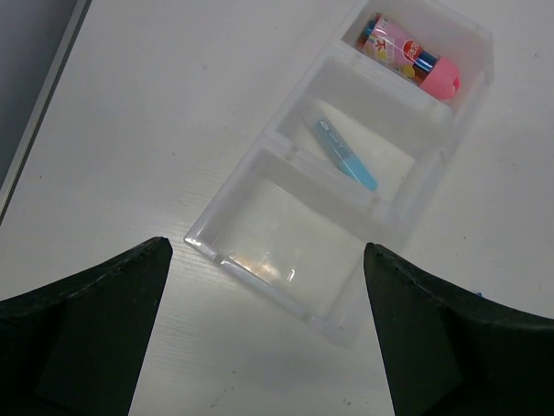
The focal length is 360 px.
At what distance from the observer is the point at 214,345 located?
0.359 m

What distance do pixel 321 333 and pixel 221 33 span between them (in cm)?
36.6

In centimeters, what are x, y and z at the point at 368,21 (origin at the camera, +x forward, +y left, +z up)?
(40.8, -10.5, 21.3)

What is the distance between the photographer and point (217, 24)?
0.438 meters

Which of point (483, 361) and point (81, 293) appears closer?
point (483, 361)

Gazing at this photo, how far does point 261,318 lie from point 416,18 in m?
0.370

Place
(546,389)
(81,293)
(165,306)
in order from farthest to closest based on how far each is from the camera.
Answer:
1. (165,306)
2. (81,293)
3. (546,389)

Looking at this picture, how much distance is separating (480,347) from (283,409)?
0.339 meters

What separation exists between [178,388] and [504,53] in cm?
56.1

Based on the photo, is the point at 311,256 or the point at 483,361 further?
the point at 311,256

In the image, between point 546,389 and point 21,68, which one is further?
point 21,68

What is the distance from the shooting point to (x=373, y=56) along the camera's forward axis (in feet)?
1.382

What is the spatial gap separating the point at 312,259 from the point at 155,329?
17.5 cm

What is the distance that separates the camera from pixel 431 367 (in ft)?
0.271

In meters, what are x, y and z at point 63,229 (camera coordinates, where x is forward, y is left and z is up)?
(0.371, 0.221, -0.022)

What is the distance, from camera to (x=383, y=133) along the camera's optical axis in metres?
0.409

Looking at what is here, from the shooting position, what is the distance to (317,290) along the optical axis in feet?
1.242

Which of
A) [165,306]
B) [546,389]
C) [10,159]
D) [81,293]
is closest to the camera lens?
[546,389]

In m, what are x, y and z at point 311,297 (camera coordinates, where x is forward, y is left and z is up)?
(0.377, -0.036, -0.094)

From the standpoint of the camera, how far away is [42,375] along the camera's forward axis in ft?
0.236

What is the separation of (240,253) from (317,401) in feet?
0.549

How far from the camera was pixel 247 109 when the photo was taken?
417 mm

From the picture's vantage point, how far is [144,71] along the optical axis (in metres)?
0.416
